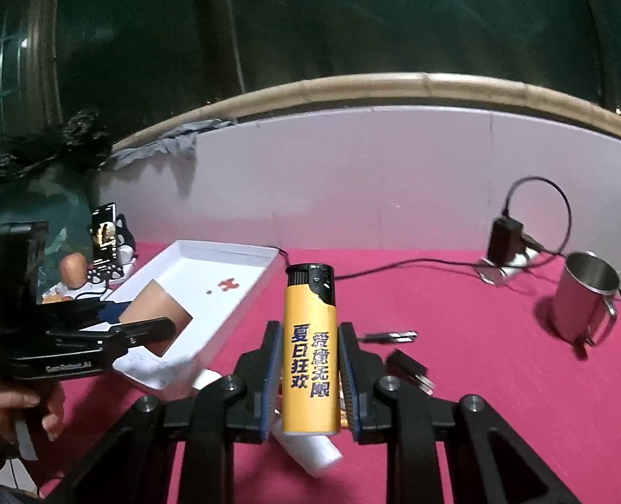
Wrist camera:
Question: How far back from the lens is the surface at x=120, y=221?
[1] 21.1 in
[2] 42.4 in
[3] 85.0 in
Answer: 1

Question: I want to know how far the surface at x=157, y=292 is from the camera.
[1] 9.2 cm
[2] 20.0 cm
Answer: 2

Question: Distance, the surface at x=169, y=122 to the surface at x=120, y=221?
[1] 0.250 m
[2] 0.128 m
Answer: 1

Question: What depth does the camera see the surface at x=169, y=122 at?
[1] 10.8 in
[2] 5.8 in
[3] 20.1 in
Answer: 3

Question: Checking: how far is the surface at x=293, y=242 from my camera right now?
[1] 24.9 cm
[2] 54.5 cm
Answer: 2

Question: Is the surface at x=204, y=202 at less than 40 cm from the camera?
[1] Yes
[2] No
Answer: 2

